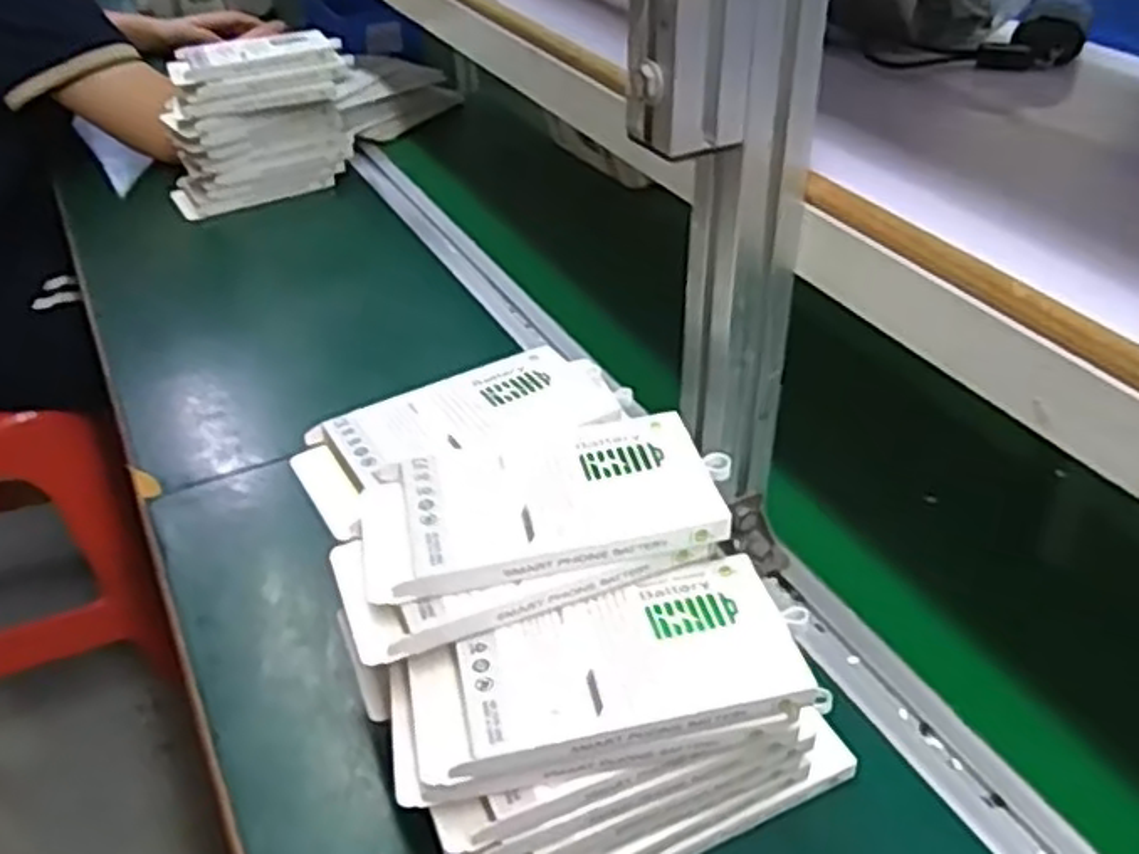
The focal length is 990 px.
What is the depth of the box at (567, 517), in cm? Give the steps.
Edges: (364, 538), (709, 472)
True size ≈ 15.7 cm
Size in the image = √((709 − 364)² + (538 − 472)²) = 351 px
Distance from the camera = focal length × true size / size in the image = 990 × 15.7 / 351 = 44.3 cm
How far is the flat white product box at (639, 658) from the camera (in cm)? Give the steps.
Edges: (415, 726), (788, 628)
True size ≈ 15.6 cm
Size in the image = √((788 − 415)² + (726 − 628)²) = 386 px
Distance from the camera = focal length × true size / size in the image = 990 × 15.6 / 386 = 40.0 cm
